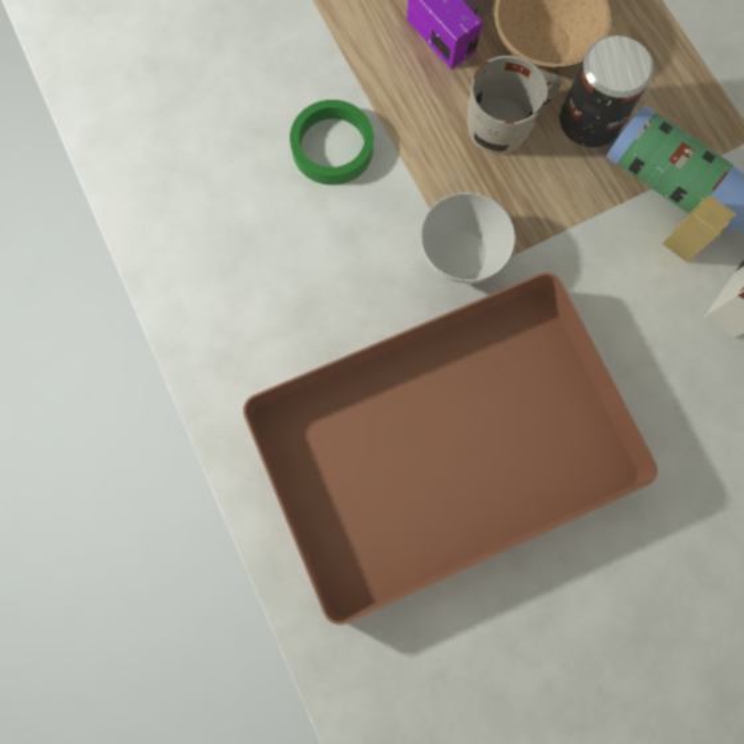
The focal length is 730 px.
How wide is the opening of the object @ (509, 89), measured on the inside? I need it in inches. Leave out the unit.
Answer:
3
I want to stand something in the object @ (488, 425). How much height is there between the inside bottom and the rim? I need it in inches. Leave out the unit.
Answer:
2
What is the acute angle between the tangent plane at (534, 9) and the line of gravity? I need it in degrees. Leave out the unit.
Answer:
39
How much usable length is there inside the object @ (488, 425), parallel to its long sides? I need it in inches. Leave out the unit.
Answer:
14
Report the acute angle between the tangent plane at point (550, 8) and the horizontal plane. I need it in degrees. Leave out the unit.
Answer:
51
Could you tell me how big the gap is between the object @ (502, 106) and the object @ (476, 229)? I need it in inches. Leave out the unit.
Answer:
3
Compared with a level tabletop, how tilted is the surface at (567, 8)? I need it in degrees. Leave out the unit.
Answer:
53
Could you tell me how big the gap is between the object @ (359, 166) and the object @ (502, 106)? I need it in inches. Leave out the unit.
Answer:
4
